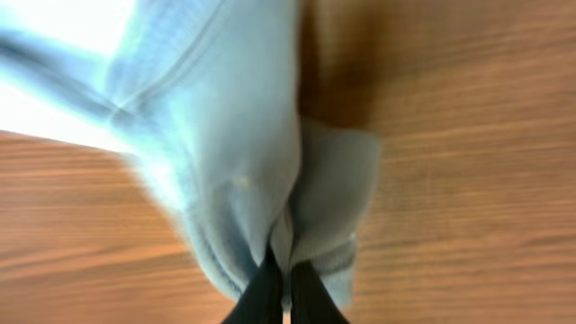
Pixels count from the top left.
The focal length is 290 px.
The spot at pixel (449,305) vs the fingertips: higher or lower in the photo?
Lower
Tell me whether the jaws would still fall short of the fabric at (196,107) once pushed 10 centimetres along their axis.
No
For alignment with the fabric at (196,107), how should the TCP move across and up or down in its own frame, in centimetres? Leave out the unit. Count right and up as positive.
-3.7, 4.1
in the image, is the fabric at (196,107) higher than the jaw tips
Yes
